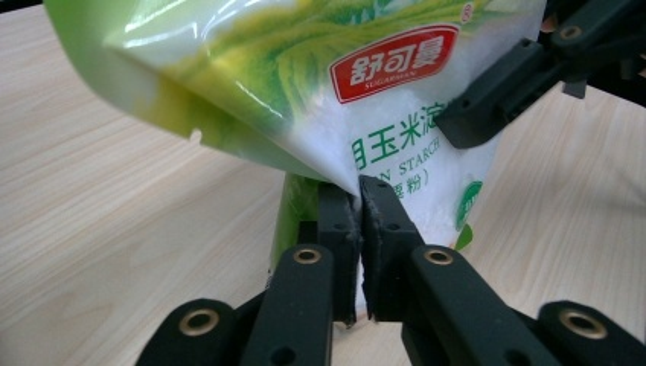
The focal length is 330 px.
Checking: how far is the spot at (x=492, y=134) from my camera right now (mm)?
Close to 113 mm.
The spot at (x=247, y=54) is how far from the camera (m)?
It's roughly 0.069 m from the lens.
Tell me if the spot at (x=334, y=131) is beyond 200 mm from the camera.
No
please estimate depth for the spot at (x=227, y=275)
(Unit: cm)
Estimated at 18.7 cm.
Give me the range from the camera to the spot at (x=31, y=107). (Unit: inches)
I'd say 10.2 in.
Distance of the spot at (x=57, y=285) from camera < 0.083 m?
No
